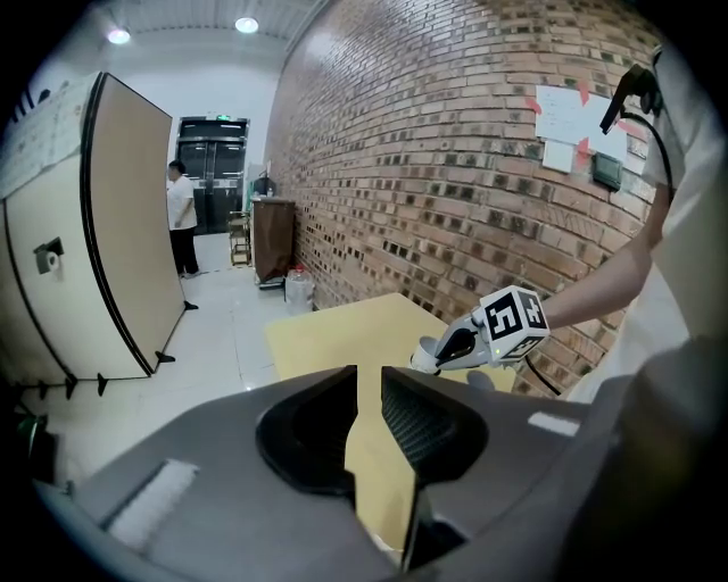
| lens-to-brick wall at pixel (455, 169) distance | 0.528 m |
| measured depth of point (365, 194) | 0.923 m |
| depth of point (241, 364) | 1.020 m |
